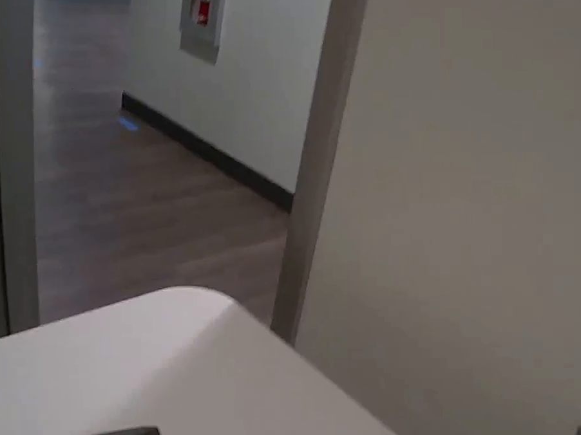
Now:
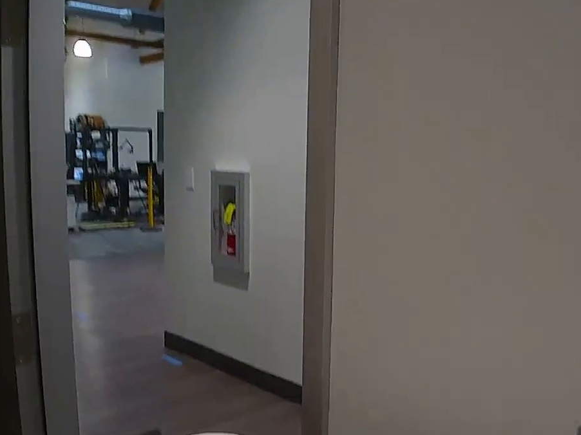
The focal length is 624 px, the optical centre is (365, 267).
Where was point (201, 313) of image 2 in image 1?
[163, 80]
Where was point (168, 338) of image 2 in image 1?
[126, 101]
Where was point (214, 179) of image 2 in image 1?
out of view
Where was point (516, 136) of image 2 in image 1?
out of view
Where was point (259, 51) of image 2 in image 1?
out of view
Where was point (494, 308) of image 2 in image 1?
[507, 231]
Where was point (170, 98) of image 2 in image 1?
out of view
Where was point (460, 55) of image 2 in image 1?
out of view
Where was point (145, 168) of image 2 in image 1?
out of view
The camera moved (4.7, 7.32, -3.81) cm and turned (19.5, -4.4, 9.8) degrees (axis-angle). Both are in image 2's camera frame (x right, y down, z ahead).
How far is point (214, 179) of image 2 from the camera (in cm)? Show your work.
Same point in image 1: out of view, so can't triangulate
Depth by eye: about 341.6 cm
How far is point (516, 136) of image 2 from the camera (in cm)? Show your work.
Same point in image 1: out of view, so can't triangulate
Depth by eye: about 43.5 cm
